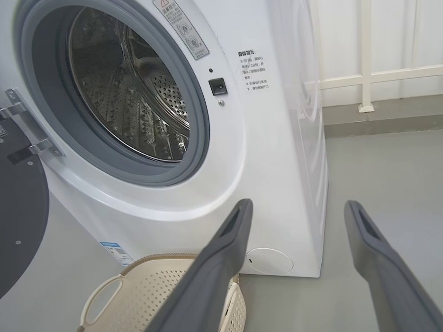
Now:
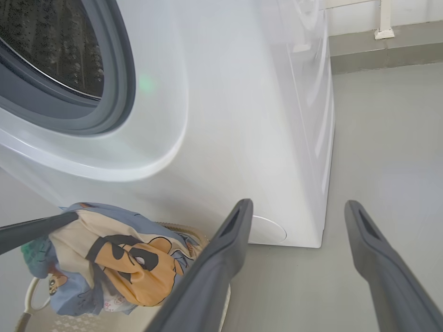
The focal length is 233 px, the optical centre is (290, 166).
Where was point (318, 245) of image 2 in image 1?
[317, 275]
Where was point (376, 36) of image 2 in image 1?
[360, 110]
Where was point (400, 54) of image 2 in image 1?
[379, 125]
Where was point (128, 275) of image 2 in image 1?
hidden
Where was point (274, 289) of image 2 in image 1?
[283, 311]
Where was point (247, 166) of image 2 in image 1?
[272, 210]
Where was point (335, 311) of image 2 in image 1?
[332, 327]
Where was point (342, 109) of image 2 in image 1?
[335, 167]
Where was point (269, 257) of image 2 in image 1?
[278, 286]
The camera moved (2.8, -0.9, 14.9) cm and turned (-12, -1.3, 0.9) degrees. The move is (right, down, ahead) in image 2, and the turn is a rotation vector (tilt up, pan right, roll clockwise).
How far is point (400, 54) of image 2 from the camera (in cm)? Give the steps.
Same point in image 1: (379, 125)
Lens distortion: small
Without the rotation = (379, 125) rotated by (12, 1.3, -0.9) degrees = (390, 70)
Parallax in y = 70 - 54 = 16 px
Pixels from centre = 70 - 166 = -96 px
Depth = (focal length * move down - pixels from centre * move ahead) / parallax = (233 * (-0.9) - (-96) * 14.9) / 16 = (-209.7 - (-1430.4)) / 16 = 1220.7 / 16 = 76.3 cm
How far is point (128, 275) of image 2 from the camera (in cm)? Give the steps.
Same point in image 1: hidden, so can't triangulate
Depth ≈ 25.5 cm
